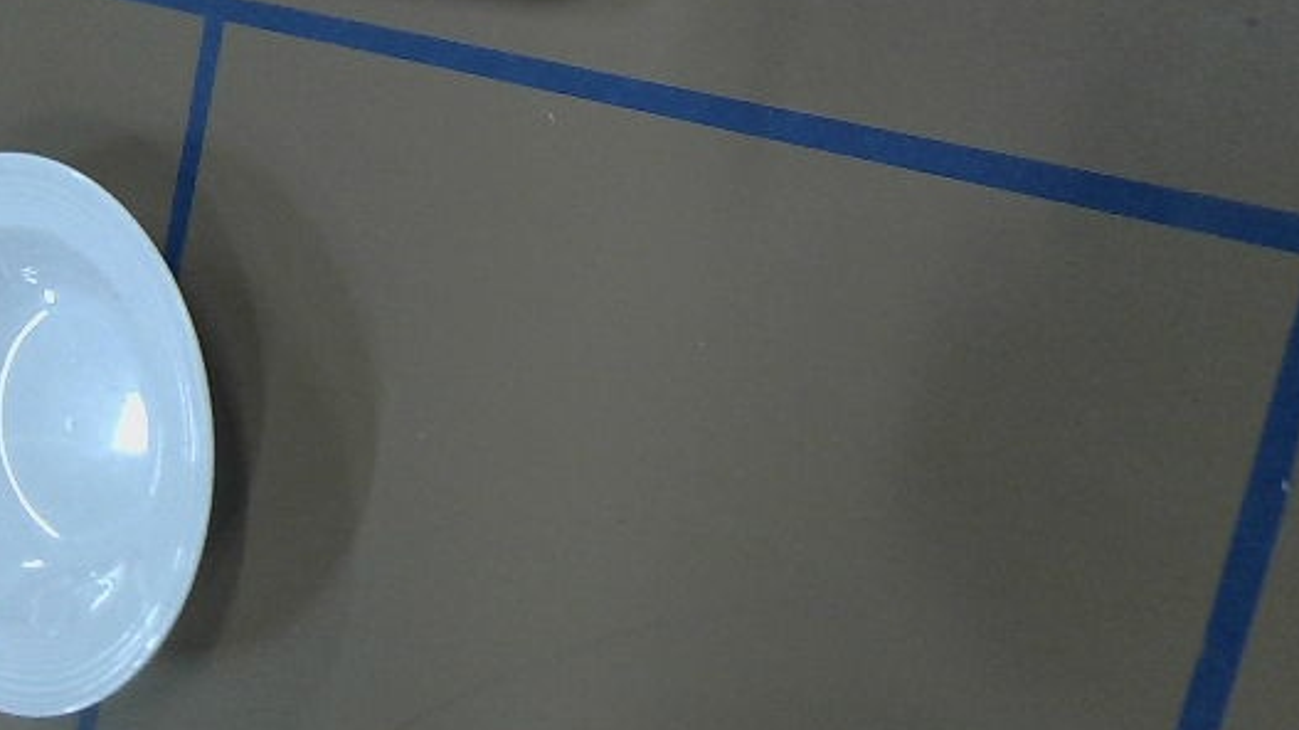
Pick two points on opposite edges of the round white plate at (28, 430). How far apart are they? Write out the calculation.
Actual size ≈ 21.9 cm
Opposite edges: (38, 156), (38, 716)
Apparent size = 716 - 156 = 560 px
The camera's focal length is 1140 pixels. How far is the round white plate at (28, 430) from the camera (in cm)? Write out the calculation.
Distance from the camera = focal length × actual size / apparent size = 1140 × 21.9 / 560 = 44.6 cm
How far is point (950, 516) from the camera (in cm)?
33.2
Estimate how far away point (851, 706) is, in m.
0.345
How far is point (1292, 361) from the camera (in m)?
0.296
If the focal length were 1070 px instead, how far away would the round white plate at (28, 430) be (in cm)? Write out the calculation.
Distance from the camera = focal length × actual size / apparent size = 1070 × 21.9 / 560 = 41.8 cm
